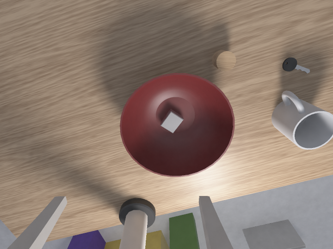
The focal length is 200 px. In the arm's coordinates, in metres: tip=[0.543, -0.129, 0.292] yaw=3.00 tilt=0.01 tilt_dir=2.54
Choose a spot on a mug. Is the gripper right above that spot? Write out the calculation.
Mug: at (308, 128)
Going straight down, the gripper lands at: (154, 88)
Offset right in the image: about 0.303 m
Offset up in the image: about -0.082 m
Image right, in the arm's axes = (cos(yaw), sin(yaw)) = (cos(3.00), sin(3.00)) = (-0.990, 0.141)
Image up, in the arm's axes = (-sin(yaw), cos(yaw)) = (-0.141, -0.990)
Move = offset right * image right + offset up * image up = 0.303 * (-0.990, 0.141) + (-0.082) * (-0.141, -0.990) = (-0.288, 0.124) m
Target = tip + move = (0.543, -0.129) + (-0.288, 0.124) = (0.255, -0.005) m
Distance to move = sqrt((-0.288)^2 + 0.124^2) = 0.314 m
Lined up (within 0.02 m)? 0.314 >= 0.02, so no
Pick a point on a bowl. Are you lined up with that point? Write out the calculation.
Bowl: at (190, 136)
Going straight down, the gripper lands at: (154, 88)
Offset right in the image: about 0.073 m
Offset up in the image: about -0.106 m
Image right, in the arm's axes = (cos(yaw), sin(yaw)) = (cos(3.00), sin(3.00)) = (-0.990, 0.141)
Image up, in the arm's axes = (-sin(yaw), cos(yaw)) = (-0.141, -0.990)
Move = offset right * image right + offset up * image up = 0.073 * (-0.990, 0.141) + (-0.106) * (-0.141, -0.990) = (-0.057, 0.115) m
Target = tip + move = (0.543, -0.129) + (-0.057, 0.115) = (0.486, -0.014) m
Distance to move = sqrt((-0.057)^2 + 0.115^2) = 0.128 m
Lined up (within 0.02 m)? 0.128 >= 0.02, so no
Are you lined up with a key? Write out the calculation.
Key: at (293, 65)
Going straight down, the gripper lands at: (154, 88)
Offset right in the image: about 0.256 m
Offset up in the image: about 0.035 m
Image right, in the arm's axes = (cos(yaw), sin(yaw)) = (cos(3.00), sin(3.00)) = (-0.990, 0.141)
Image up, in the arm's axes = (-sin(yaw), cos(yaw)) = (-0.141, -0.990)
Move = offset right * image right + offset up * image up = 0.256 * (-0.990, 0.141) + 0.035 * (-0.141, -0.990) = (-0.258, 0.001) m
Target = tip + move = (0.543, -0.129) + (-0.258, 0.001) = (0.285, -0.128) m
Distance to move = sqrt((-0.258)^2 + 0.001^2) = 0.258 m
Lined up (within 0.02 m)? 0.258 >= 0.02, so no
